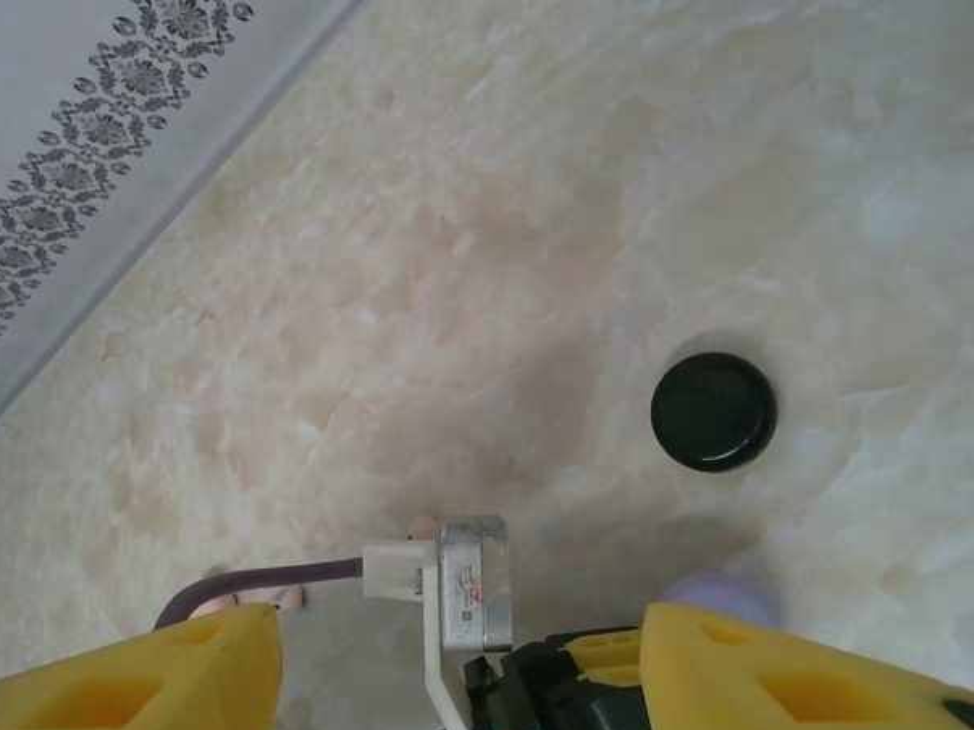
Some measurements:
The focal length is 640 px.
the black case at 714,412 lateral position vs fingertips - Right by 10.2 cm.
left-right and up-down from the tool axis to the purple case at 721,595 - Right by 10.1 cm / down by 10.2 cm.
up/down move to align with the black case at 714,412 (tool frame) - Down by 4.4 cm.
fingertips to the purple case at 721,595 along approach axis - 11.5 cm.
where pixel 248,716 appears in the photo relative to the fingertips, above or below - Below.
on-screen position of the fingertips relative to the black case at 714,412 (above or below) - Below.
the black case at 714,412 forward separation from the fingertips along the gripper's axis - 15.5 cm.
